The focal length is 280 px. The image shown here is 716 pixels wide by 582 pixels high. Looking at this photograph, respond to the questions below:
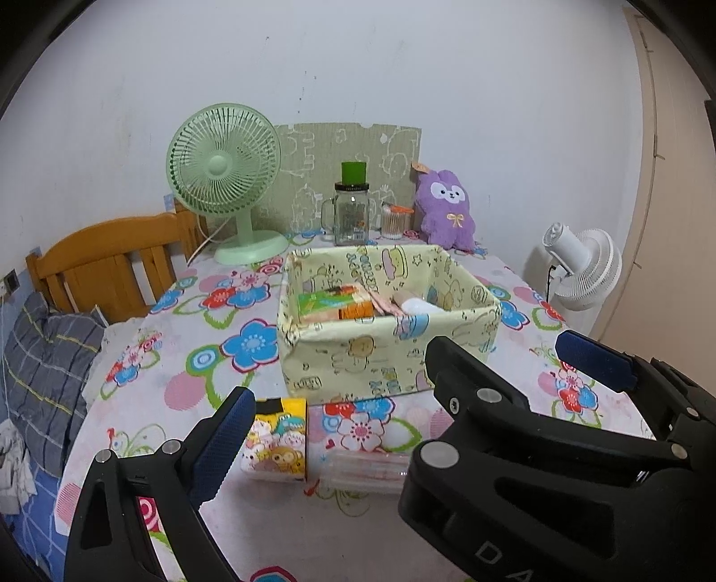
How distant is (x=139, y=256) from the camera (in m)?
0.611

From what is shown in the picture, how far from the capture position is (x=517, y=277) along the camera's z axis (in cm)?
50.4

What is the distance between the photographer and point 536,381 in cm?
27.6

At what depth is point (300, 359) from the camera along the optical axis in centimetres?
20.9

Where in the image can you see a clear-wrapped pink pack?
(367,466)

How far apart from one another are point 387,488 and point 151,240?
0.795 m

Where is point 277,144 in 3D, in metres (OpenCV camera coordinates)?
(-0.144, -0.290, 0.396)

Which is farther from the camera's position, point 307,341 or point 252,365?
point 252,365

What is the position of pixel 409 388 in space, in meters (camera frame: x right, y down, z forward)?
(0.047, 0.073, 0.257)

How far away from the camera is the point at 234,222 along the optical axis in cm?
63.9

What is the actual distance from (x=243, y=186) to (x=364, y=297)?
0.321 metres

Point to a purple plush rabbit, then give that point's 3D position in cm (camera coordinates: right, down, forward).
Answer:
(447, 210), at (19.8, -23.4, 57.7)

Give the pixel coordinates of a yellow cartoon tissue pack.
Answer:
[275,439]

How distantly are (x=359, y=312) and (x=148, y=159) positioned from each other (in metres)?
0.727

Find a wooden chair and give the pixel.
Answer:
(112, 264)

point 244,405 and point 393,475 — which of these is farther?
point 393,475

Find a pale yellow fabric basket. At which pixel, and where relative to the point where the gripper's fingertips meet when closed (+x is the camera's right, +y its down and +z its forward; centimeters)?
[389, 358], offset (2.4, 0.3, 9.4)

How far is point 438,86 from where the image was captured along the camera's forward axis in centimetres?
50.2

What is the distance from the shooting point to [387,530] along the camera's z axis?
156 millimetres

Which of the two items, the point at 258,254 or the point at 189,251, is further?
the point at 189,251

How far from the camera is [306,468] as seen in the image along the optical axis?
0.605 feet

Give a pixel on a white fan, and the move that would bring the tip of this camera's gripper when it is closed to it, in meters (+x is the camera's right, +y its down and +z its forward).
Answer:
(581,264), offset (0.663, -0.179, 0.491)

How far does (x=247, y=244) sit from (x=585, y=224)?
116.2cm
